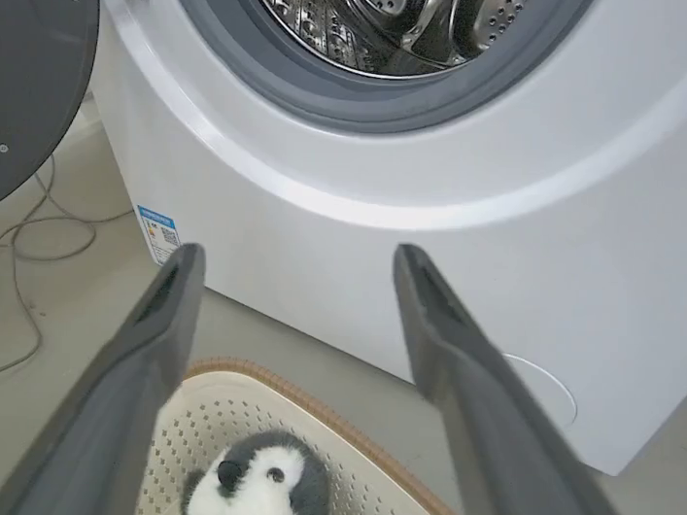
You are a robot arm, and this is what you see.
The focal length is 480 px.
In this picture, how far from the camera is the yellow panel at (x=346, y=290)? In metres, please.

no yellow panel in view

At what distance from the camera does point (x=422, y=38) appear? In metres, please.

0.697 m

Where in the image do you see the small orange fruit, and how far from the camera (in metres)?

no small orange fruit in this image

